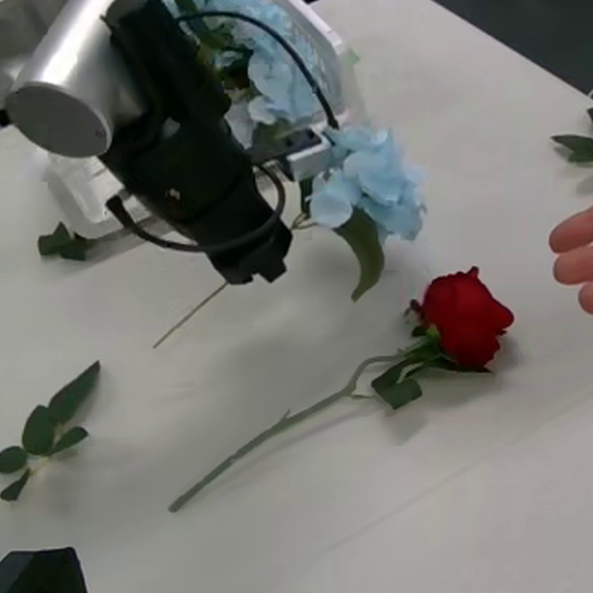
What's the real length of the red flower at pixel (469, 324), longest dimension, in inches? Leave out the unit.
3.1
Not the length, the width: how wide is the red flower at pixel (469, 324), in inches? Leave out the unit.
2.1
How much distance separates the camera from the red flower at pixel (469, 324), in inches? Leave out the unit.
22.8
